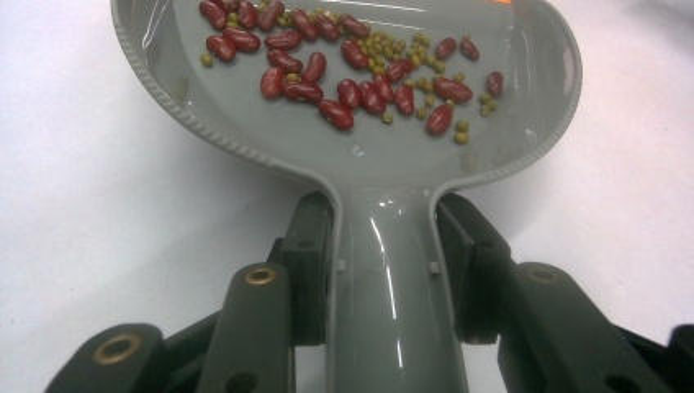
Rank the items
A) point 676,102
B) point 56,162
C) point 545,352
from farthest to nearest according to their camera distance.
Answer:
point 676,102 > point 56,162 > point 545,352

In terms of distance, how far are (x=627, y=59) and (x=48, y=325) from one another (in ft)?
1.188

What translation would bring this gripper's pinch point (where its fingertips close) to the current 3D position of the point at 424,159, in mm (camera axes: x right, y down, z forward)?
(19, -21, 16)

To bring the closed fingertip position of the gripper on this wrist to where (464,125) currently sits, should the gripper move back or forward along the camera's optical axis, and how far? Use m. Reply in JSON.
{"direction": "forward", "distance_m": 0.028}

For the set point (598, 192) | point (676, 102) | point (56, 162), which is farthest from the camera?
point (676, 102)

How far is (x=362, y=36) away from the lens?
0.162 meters

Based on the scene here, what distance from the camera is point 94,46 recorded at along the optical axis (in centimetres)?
18.4

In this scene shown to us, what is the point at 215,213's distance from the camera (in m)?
0.144

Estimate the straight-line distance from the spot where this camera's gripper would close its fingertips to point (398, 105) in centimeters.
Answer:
5.1

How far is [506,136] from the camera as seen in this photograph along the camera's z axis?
0.460 feet

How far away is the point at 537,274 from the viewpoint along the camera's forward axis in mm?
68

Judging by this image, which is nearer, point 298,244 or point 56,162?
point 298,244

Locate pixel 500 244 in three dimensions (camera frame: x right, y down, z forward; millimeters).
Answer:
(32, 10, 73)

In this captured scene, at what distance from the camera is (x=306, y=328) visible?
0.239 ft

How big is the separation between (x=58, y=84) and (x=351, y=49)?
0.456 feet

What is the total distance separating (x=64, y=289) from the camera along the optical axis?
0.402 ft

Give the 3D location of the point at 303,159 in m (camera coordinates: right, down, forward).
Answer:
(-0.014, -0.012, 0.115)

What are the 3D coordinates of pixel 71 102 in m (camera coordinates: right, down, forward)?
(-0.126, -0.043, 0.161)

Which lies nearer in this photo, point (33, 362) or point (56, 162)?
point (33, 362)

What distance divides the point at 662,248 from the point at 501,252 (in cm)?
15.7

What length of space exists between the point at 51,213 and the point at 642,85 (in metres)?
0.343

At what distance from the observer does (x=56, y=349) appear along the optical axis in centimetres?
11.3

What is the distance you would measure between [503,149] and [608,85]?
0.539 ft

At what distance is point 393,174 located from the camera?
0.121 m

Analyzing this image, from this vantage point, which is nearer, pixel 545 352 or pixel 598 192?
pixel 545 352

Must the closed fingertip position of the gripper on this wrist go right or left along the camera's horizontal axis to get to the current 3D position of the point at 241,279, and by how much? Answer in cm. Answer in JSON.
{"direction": "left", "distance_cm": 3.0}
